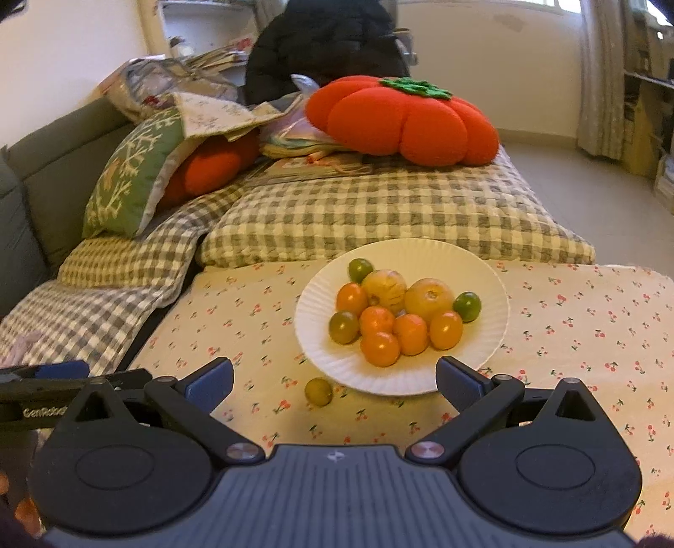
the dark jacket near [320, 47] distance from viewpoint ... 36.8 in
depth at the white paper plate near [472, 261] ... 12.8 in
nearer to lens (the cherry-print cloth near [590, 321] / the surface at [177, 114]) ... the cherry-print cloth near [590, 321]
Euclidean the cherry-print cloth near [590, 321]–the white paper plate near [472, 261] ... 6.6 in
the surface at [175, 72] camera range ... 32.9 in
